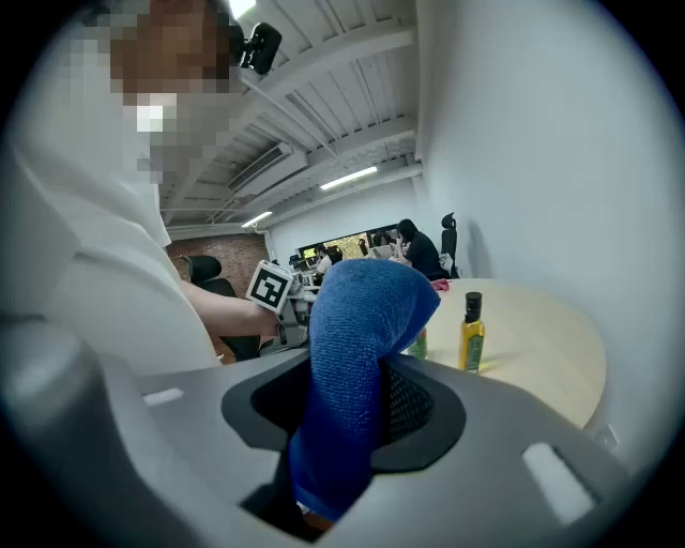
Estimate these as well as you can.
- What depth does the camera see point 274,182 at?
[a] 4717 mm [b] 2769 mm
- b
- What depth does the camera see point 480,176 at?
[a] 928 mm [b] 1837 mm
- a
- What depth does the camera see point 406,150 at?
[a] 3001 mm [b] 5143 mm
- a
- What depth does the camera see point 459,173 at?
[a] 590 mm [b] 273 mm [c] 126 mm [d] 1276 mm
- d
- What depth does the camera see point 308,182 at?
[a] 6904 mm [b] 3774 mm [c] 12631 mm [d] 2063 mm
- b
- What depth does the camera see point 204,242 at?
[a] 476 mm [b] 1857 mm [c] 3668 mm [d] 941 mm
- c
